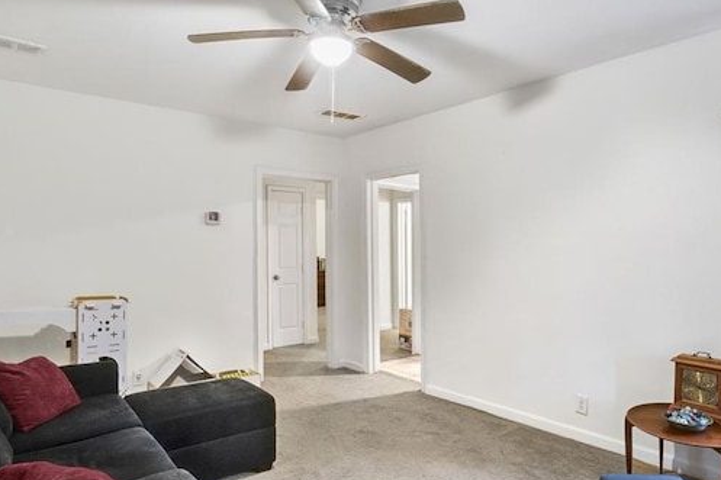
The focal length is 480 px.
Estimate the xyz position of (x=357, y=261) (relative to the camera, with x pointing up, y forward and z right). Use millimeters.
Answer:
(-246, 5382, -24)

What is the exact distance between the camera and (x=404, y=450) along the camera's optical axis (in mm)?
3214

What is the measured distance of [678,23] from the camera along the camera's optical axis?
8.53ft

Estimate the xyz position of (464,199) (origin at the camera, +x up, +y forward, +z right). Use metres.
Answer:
(0.35, 4.13, 0.91)

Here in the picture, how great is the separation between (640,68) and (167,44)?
2944 mm

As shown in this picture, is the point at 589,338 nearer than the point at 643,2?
No

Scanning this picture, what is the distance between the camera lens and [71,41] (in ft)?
9.85

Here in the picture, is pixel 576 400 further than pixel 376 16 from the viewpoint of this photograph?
Yes

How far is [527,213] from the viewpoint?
365 cm

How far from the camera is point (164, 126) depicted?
174 inches

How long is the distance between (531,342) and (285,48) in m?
2.71

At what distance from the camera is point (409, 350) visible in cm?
623

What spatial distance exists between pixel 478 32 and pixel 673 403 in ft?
7.82

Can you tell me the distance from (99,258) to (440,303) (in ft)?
9.55

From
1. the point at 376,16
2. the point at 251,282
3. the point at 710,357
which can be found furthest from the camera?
the point at 251,282

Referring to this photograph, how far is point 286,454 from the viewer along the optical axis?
10.5 feet

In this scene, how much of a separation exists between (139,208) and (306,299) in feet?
10.2

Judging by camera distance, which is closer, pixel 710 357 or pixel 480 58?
pixel 710 357

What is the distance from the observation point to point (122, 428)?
2.57 meters

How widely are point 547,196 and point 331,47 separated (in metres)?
2.05

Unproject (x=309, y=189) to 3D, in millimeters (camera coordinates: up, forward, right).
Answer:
(724, 6999, -716)

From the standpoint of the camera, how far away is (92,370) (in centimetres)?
311

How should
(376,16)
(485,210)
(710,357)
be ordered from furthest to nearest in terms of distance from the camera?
(485,210) > (710,357) > (376,16)
